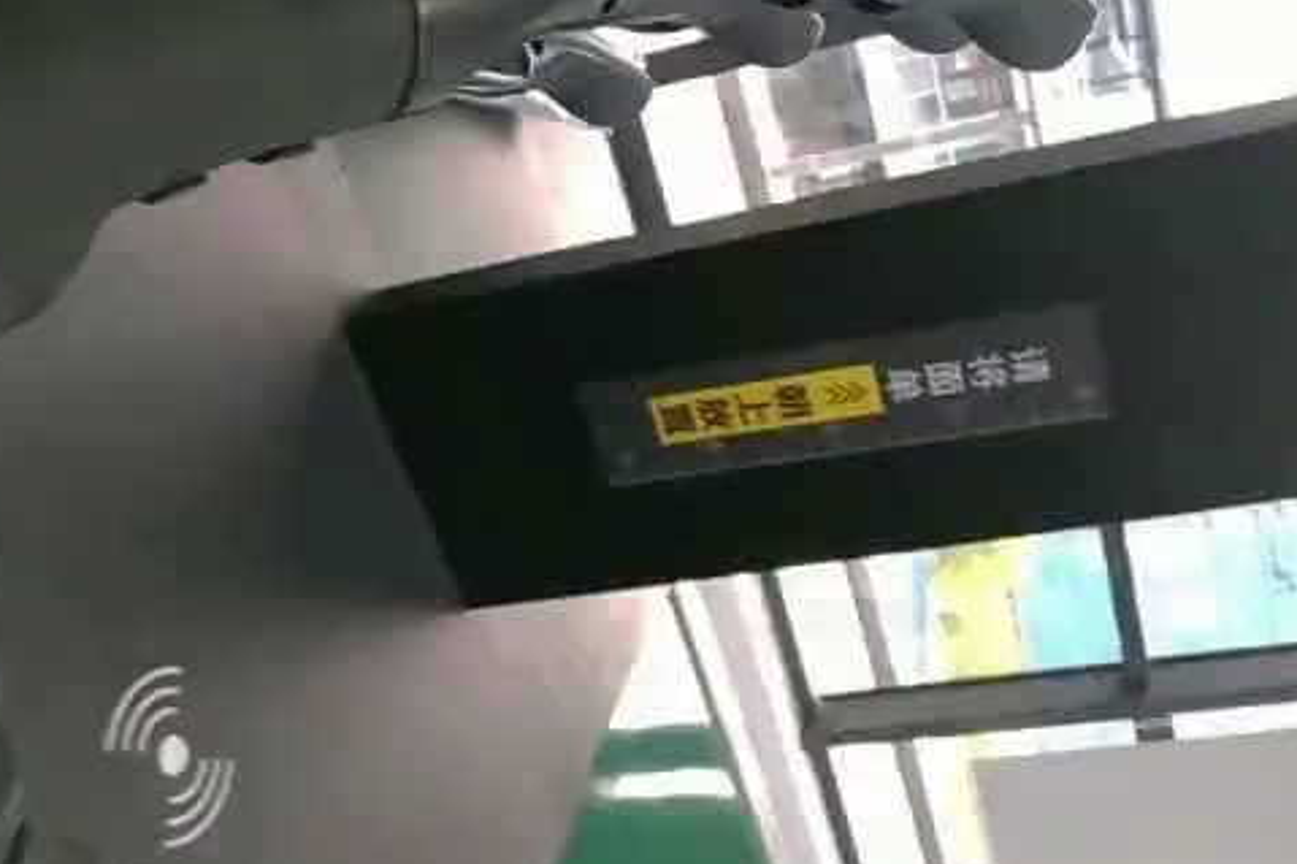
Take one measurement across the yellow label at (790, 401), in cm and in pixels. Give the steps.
Actual span ≈ 9.6 cm
Opposite edges: (653, 424), (878, 387)
Span in pixels = √((878 - 653)² + (424 - 387)²) = 228 px
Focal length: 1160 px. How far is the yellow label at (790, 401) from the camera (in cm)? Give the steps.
Distance = focal length × actual span / span in pixels = 1160 × 9.6 / 228 = 48.8 cm
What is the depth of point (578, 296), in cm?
47.0
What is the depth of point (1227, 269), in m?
0.418
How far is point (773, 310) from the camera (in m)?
0.456
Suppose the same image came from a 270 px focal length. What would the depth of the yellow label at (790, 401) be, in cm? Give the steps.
Distance = focal length × actual span / span in pixels = 270 × 9.6 / 228 = 11.4 cm
